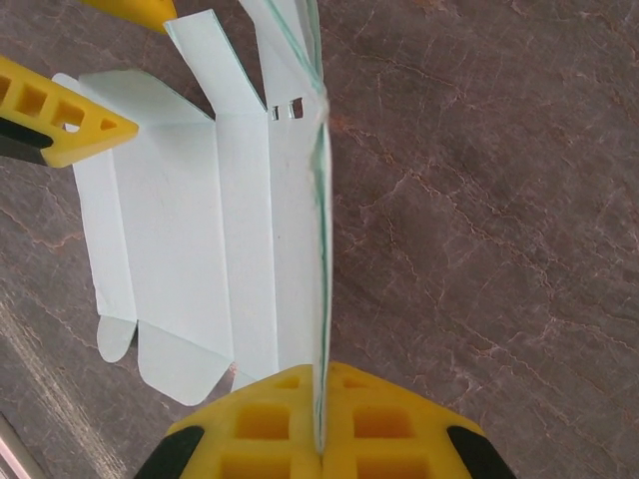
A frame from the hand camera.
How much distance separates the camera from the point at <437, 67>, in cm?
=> 26.5 centimetres.
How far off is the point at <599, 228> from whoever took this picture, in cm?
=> 26.6 centimetres.
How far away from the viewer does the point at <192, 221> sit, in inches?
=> 8.9 inches.
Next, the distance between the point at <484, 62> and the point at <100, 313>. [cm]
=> 33.8 centimetres.
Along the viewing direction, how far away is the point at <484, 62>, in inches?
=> 10.3 inches.
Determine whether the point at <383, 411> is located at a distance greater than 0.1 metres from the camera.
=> Nope.
